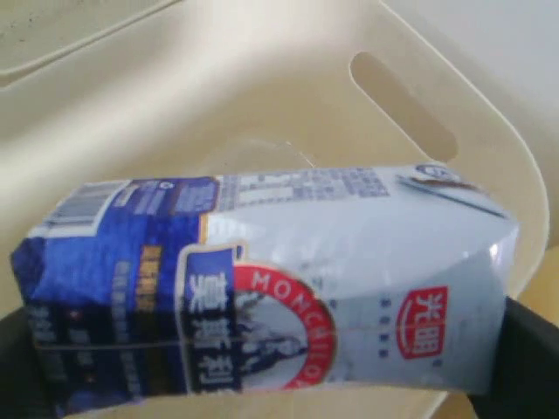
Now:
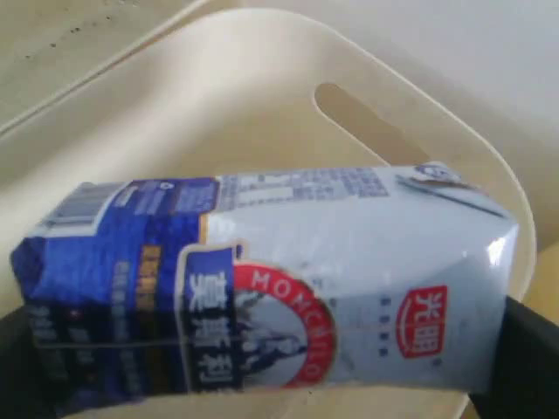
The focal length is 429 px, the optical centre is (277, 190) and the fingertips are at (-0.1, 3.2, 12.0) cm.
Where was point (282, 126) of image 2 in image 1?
[312, 92]
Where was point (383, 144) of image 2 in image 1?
[411, 121]
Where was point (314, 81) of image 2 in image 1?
[350, 49]
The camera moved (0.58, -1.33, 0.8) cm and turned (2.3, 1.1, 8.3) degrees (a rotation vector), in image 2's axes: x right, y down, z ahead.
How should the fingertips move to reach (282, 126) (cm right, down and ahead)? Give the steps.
Match in image 1: (312, 92)
Lens distortion: small
With the camera's turn undone = (312, 92) rotated by (-2.3, -1.1, -8.3) degrees = (290, 107)
Parallax in y = 107 − 126 = -19 px
Pixels from centre = 107 − 190 = -83 px
Depth = (focal length × move down − pixels from centre × move ahead) ÷ parallax = (429 × (-1.33) − (-83) × 0.8) ÷ (-19) = (-570.57 − (-66.4)) ÷ (-19) = -504.17 ÷ (-19) = 26.5 cm
Right of the camera = (x − centre x) × depth ÷ focal length = (282 − 277) × 26.5 ÷ 429 = 0.3 cm
Down from the camera = (y − centre y) × depth ÷ focal length = (126 − 190) × 26.5 ÷ 429 = -4.0 cm
Offset = (right, down, depth) − fingertips = (0.3, -4.0, 26.5) − (-0.1, 3.2, 12.0) = (0.4, -7.2, 14.5) cm
Between the fingers? no
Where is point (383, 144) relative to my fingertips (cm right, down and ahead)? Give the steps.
Match in image 1: (411, 121)
Lens distortion: small
With the camera's turn undone = (411, 121) rotated by (-2.3, -1.1, -8.3) degrees = (391, 121)
Parallax in y = 121 − 144 = -23 px
Pixels from centre = 121 − 190 = -69 px
Depth = (focal length × move down − pixels from centre × move ahead) ÷ parallax = (429 × (-1.33) − (-69) × 0.8) ÷ (-23) = (-570.57 − (-55.2)) ÷ (-23) = -515.37 ÷ (-23) = 22.4 cm
Right of the camera = (x − centre x) × depth ÷ focal length = (383 − 277) × 22.4 ÷ 429 = 5.5 cm
Down from the camera = (y − centre y) × depth ÷ focal length = (144 − 190) × 22.4 ÷ 429 = -2.4 cm
Offset = (right, down, depth) − fingertips = (5.5, -2.4, 22.4) − (-0.1, 3.2, 12.0) = (5.6, -5.6, 10.4) cm
Between the fingers? no
